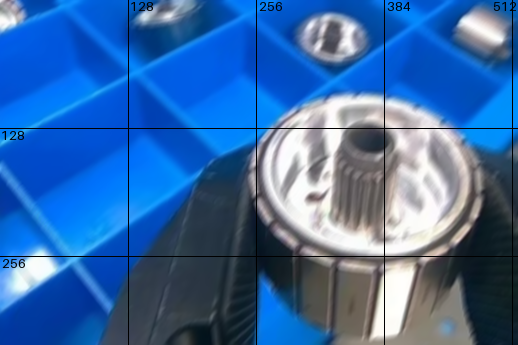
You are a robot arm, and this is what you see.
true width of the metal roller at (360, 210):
3 centimeters.
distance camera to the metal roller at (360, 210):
8 centimeters.
